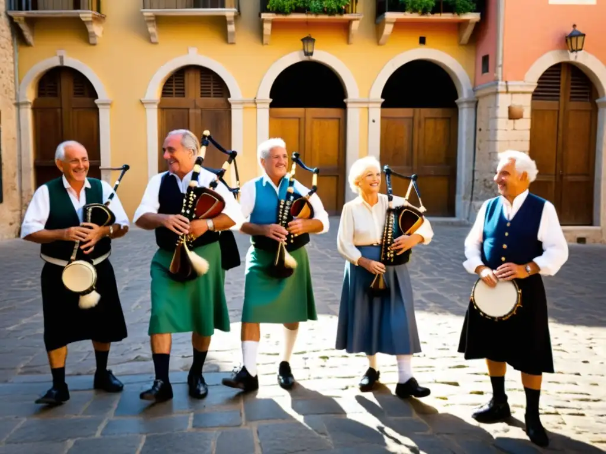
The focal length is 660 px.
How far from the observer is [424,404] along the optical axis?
4.36 meters

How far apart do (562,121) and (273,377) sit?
11153 mm

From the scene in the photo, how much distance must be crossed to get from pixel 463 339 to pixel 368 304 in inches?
28.4

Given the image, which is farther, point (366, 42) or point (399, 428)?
point (366, 42)

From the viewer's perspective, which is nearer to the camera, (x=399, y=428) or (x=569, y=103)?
(x=399, y=428)

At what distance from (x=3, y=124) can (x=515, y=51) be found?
10.6m

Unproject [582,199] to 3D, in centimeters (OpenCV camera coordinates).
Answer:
(595, -59, 1412)

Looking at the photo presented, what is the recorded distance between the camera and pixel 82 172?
4.41 meters

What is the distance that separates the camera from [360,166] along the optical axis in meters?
4.64

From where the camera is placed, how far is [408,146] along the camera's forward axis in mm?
15359

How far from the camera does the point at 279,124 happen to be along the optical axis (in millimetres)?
15234

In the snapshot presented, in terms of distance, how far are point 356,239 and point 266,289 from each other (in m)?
0.73

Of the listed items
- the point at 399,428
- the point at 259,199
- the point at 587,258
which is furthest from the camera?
the point at 587,258

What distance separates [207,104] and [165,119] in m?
1.03

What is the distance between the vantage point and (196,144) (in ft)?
14.9

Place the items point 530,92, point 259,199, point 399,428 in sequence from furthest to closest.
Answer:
point 530,92 → point 259,199 → point 399,428

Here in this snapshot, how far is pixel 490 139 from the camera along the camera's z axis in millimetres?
13812

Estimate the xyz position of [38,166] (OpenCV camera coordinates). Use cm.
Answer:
(-600, -137, 1499)

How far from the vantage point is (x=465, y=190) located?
14969 mm

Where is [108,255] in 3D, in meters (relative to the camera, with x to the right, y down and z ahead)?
(-1.36, 0.20, 4.63)

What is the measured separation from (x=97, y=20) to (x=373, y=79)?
615 centimetres

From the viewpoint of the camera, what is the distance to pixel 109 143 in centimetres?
1473

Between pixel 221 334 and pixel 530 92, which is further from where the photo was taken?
pixel 530 92
